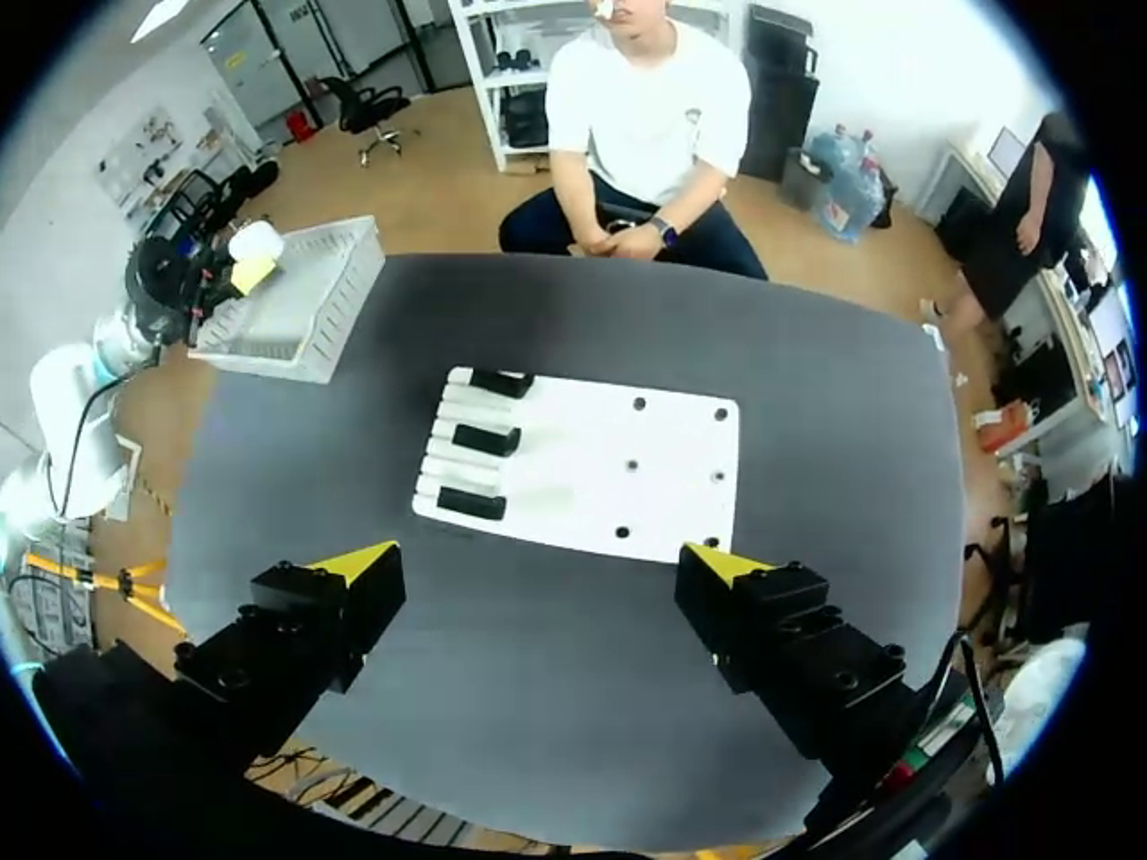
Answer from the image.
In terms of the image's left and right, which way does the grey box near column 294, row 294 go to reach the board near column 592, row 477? Right.
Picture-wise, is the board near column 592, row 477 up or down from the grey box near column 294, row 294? Down.
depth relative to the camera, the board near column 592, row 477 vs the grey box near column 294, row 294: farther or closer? Closer.
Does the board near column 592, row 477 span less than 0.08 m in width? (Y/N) N.
